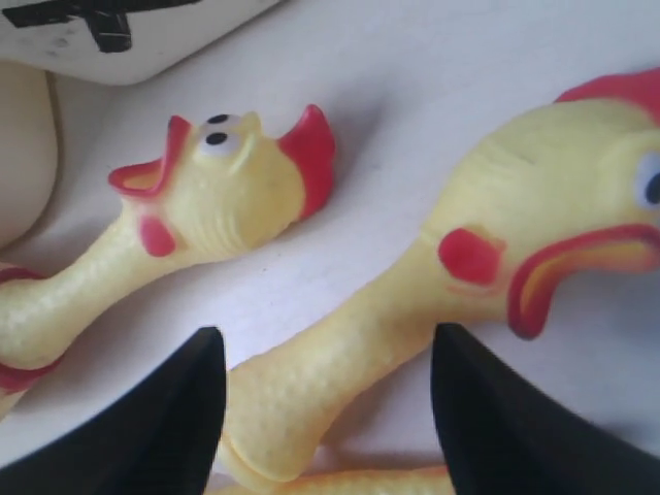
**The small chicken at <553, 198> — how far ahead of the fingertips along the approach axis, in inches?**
0.5 in

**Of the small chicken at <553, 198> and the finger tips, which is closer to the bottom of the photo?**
the finger tips

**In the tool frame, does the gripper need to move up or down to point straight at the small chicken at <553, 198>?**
up

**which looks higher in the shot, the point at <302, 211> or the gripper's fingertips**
the point at <302, 211>

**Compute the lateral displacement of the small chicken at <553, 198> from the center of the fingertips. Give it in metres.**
0.054 m right

